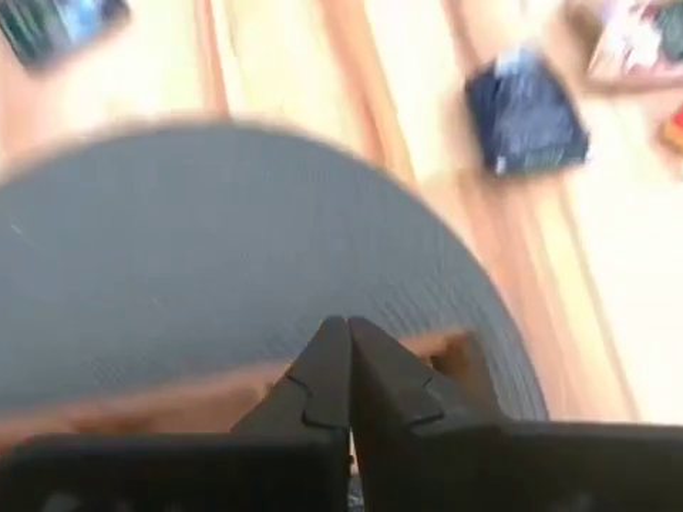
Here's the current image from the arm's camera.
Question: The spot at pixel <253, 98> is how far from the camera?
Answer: around 0.264 meters

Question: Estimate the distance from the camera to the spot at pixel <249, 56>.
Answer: around 0.271 meters

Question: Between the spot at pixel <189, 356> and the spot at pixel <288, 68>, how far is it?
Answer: around 0.172 meters

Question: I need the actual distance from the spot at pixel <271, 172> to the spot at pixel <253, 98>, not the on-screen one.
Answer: around 0.049 meters

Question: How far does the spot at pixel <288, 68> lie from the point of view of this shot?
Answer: around 0.269 meters

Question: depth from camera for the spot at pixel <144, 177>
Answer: around 0.249 meters

